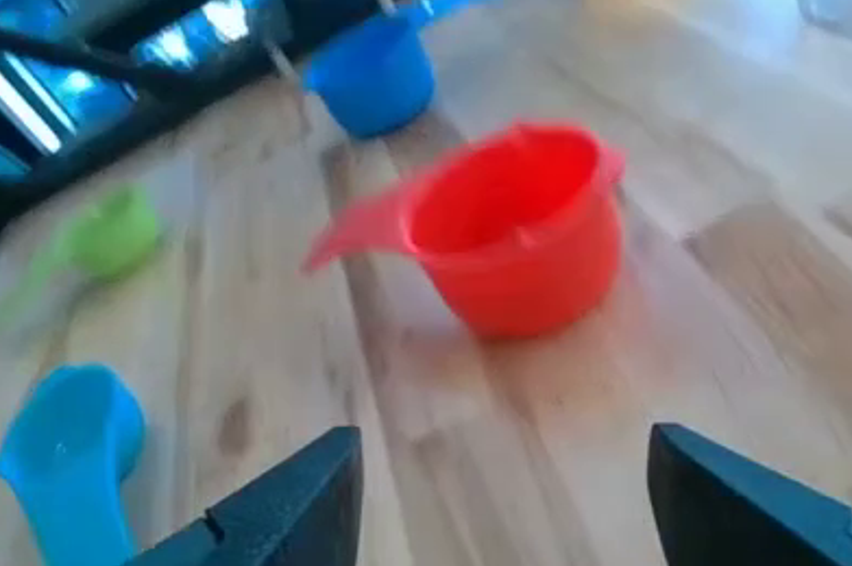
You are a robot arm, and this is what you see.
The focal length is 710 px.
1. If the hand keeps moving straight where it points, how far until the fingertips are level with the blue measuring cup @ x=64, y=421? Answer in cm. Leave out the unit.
19.6
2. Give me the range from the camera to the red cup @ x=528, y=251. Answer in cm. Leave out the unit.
23.1
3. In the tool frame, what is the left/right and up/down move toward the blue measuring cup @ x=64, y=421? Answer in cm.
left: 19.0 / down: 9.8
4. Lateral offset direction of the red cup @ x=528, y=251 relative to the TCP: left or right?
right
